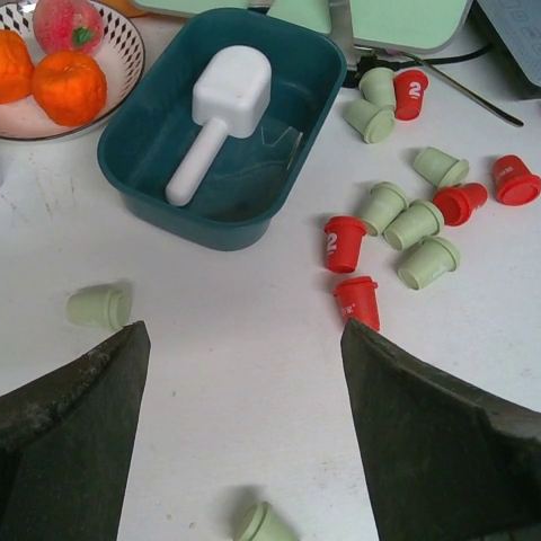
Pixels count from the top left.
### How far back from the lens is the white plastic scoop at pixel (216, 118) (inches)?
17.0 in.

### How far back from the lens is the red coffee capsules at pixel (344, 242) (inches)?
14.5 in.

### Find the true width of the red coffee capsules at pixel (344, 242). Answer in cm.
2.9 cm.

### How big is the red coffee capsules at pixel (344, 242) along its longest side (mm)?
48 mm.

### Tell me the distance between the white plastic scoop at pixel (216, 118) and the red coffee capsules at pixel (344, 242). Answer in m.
0.176 m.

